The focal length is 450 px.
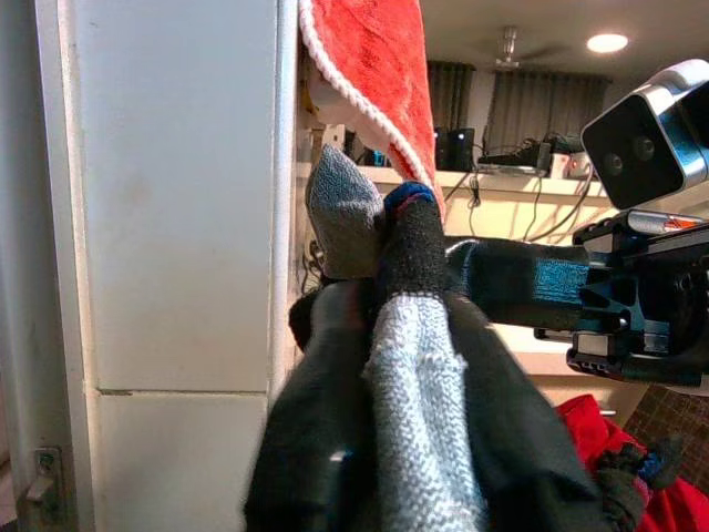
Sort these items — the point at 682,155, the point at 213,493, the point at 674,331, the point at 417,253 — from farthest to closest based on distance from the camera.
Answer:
1. the point at 213,493
2. the point at 682,155
3. the point at 674,331
4. the point at 417,253

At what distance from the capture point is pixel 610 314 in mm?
141

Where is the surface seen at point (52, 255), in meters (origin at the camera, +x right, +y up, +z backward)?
(-0.192, 0.008, -0.282)

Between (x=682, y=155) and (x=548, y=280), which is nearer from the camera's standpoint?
(x=548, y=280)

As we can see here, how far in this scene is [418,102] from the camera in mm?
373

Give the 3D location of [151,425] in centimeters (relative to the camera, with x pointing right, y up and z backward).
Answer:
(-14.9, -11.3, -32.3)

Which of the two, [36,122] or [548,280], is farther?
[36,122]

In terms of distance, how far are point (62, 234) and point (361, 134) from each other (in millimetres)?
231

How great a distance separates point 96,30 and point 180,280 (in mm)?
156

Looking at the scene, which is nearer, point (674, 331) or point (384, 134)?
point (674, 331)

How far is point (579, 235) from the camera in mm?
159

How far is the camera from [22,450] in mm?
308

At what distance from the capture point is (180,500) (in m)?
0.341

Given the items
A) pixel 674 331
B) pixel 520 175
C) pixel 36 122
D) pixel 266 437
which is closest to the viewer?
pixel 266 437

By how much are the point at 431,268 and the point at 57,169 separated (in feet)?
0.907

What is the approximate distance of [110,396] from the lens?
0.313m

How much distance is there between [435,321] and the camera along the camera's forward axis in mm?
66

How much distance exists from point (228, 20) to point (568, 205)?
0.928 m

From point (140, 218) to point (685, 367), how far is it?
28.9cm

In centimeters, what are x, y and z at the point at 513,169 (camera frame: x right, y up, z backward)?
(34.1, 21.7, -99.1)

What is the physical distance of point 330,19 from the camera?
1.007 ft

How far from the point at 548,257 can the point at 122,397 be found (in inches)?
11.81

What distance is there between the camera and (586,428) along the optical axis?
16.51 inches
